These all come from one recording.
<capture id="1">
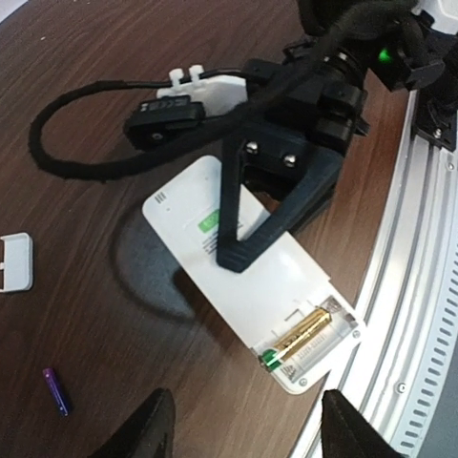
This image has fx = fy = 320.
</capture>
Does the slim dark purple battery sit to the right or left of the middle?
left
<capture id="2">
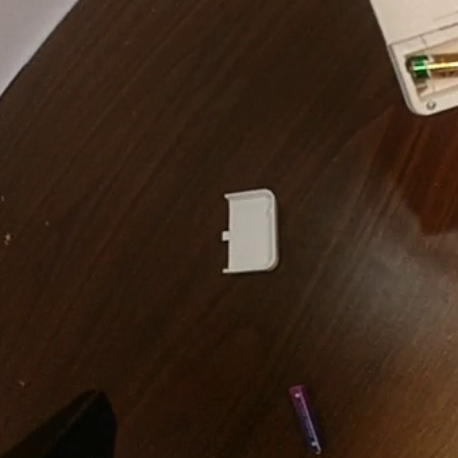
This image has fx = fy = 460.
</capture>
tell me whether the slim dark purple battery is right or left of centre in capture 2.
right
